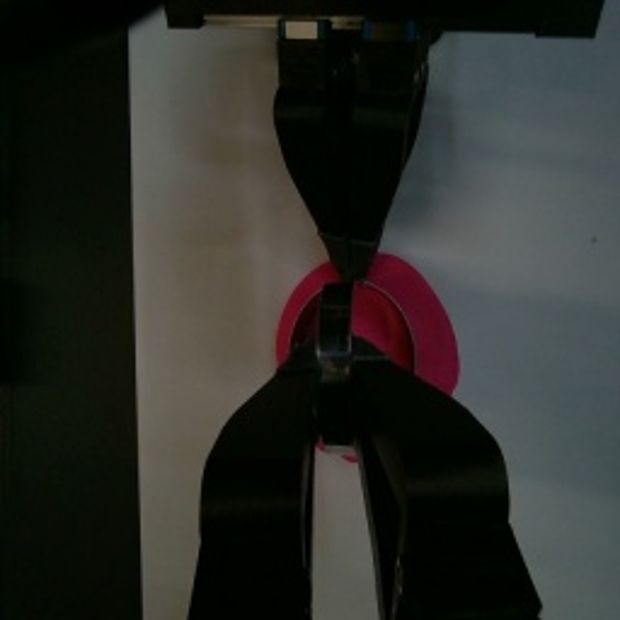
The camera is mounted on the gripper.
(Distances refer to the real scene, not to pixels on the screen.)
The spot at pixel (76, 357) and the spot at pixel (117, 73) are 5.1 inches apart.
The depth of the spot at pixel (95, 412) is 9.0 inches.
Measured from the camera, the spot at pixel (117, 73) is 8.6 inches away.
Taking depth into account, the spot at pixel (507, 330) and the spot at pixel (480, 134) are 3.1 inches apart.
In camera coordinates, the spot at pixel (507, 330) has a depth of 7.8 inches.
